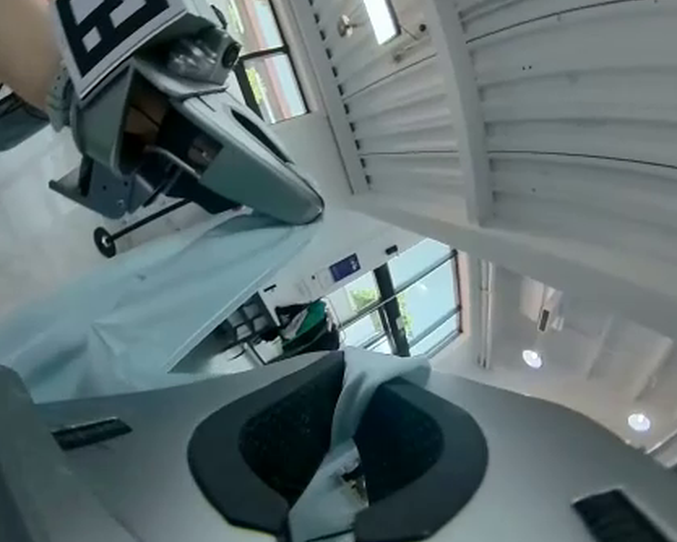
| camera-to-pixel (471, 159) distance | 1.30m |
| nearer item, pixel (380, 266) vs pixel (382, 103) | pixel (382, 103) |
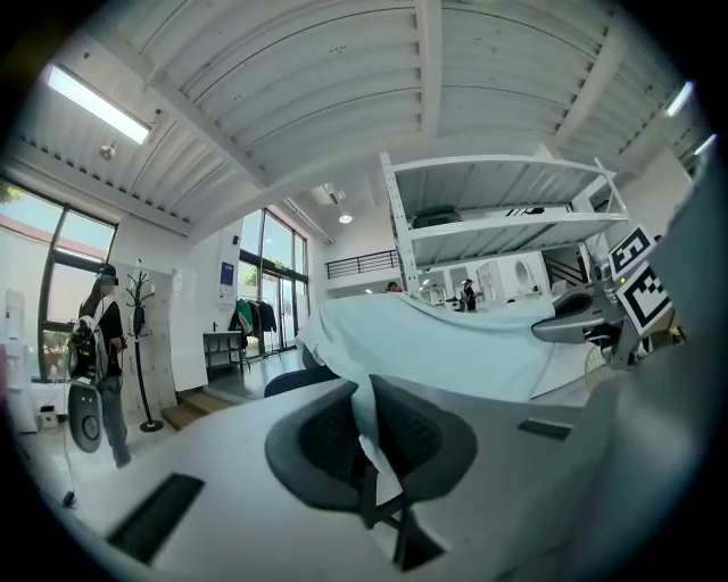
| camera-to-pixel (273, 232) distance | 4.98m |
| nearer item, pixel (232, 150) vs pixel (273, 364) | pixel (232, 150) |
